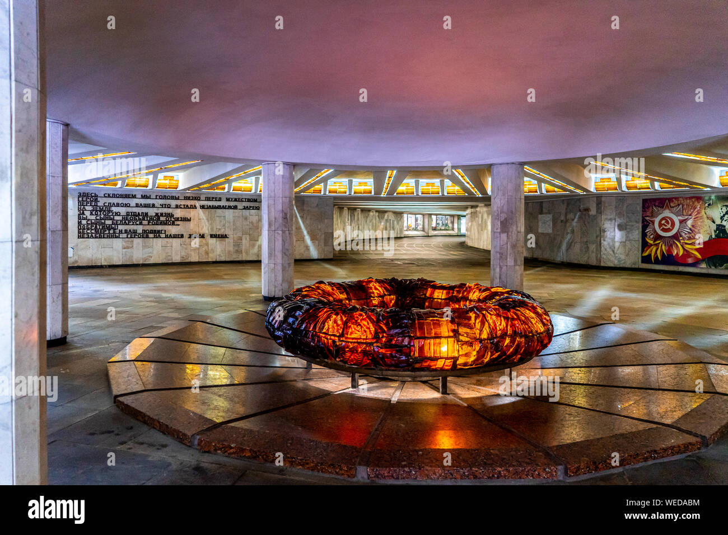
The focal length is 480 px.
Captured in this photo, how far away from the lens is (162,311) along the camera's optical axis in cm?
1161

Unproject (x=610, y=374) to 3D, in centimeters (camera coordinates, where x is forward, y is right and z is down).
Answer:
(630, 323, 141)

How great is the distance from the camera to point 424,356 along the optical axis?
5223mm

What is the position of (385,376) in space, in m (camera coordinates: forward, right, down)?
(5.61, 0.25, 1.27)

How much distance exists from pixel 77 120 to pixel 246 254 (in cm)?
1953

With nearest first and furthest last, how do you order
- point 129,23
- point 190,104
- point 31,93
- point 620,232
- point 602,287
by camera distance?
point 31,93 < point 129,23 < point 190,104 < point 602,287 < point 620,232

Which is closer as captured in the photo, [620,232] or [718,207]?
[718,207]

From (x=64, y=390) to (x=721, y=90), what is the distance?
10.3 meters

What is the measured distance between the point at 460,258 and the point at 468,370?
87.0ft

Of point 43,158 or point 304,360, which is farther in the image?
point 304,360

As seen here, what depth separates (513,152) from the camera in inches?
457

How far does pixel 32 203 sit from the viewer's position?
8.81 feet

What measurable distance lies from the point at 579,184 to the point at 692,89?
13.6 meters

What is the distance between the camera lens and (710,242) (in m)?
20.8

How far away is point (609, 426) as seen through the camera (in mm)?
4633

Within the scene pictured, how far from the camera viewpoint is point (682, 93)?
25.6 ft

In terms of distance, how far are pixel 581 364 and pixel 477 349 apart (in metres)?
2.42

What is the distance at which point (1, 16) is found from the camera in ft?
8.45

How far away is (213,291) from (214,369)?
943 cm

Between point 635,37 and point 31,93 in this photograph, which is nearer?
point 31,93

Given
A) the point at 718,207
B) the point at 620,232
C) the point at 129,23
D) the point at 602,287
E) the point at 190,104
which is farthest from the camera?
the point at 620,232

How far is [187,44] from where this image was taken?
6242 millimetres

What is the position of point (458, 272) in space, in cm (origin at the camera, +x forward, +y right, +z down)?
(2195, 434, 24)
